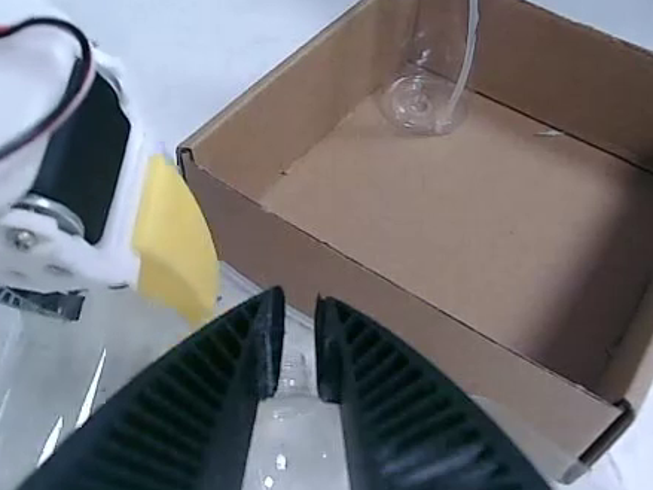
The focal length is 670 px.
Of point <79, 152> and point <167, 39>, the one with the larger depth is point <167, 39>.
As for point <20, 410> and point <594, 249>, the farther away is point <594, 249>.
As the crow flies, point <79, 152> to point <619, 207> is 28.8cm.
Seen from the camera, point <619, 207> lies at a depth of 34.4cm.
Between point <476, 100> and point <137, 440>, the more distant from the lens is point <476, 100>.
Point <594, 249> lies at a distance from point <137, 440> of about 28.2cm.
